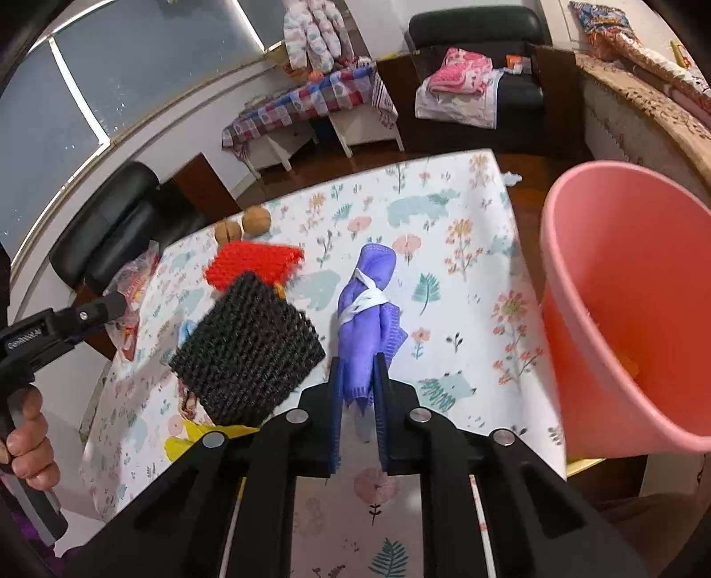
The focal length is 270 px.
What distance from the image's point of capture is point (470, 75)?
0.802 meters

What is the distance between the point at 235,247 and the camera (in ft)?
0.814

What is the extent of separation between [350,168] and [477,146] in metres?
0.727

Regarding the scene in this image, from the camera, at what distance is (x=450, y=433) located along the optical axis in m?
0.069

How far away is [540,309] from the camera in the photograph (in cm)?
13.4

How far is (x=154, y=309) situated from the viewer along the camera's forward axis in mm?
324

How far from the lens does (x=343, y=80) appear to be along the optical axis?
1.097 m

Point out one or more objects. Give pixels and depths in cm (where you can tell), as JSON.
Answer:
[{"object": "black foam net", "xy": [249, 351]}, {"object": "rolled purple cloth", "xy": [369, 307], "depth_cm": 14.3}, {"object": "red foam net", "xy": [253, 265]}, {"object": "pink bucket", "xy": [622, 267]}]

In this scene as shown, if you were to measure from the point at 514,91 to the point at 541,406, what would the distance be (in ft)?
4.145

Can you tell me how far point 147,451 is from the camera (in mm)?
173

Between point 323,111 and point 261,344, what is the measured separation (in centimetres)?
153.8

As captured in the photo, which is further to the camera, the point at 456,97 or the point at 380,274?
the point at 456,97

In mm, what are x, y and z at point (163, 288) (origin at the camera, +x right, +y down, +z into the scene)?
(-297, -7, 346)

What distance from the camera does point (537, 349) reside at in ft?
0.390

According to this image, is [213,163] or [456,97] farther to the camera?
[213,163]

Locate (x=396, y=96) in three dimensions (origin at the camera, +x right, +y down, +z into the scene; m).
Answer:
(0.191, -0.941, 1.057)

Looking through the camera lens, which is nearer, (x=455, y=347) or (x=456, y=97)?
(x=455, y=347)

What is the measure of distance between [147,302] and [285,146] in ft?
5.869
